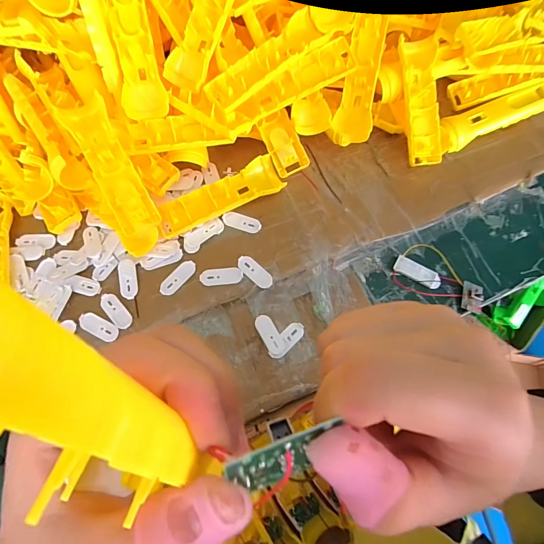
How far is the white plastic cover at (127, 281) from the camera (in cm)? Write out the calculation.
Endpoints: (125, 258), (130, 300)
Real size ≈ 5.0 cm
Size in pixels = √((130 - 125)² + (300 - 258)²) = 42 px
Focal length ≈ 350 px
Depth = focal length × real size / size in pixels = 350 × 5.0 / 42 = 41.7 cm
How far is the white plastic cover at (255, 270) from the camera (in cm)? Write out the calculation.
Endpoints: (239, 257), (271, 286)
Real size ≈ 5.2 cm
Size in pixels = √((271 - 239)² + (286 - 257)²) = 43 px
Depth = focal length × real size / size in pixels = 350 × 5.2 / 43 = 42.3 cm
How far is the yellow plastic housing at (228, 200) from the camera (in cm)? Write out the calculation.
Endpoints: (160, 228), (276, 171)
Real size ≈ 16.1 cm
Size in pixels = √((276 - 160)² + (228 - 171)²) = 129 px
Depth = focal length × real size / size in pixels = 350 × 16.1 / 129 = 43.7 cm
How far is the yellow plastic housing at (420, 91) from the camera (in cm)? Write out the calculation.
Endpoints: (418, 40), (428, 164)
Real size ≈ 16.4 cm
Size in pixels = √((428 - 418)² + (164 - 40)²) = 124 px
Depth = focal length × real size / size in pixels = 350 × 16.4 / 124 = 46.3 cm
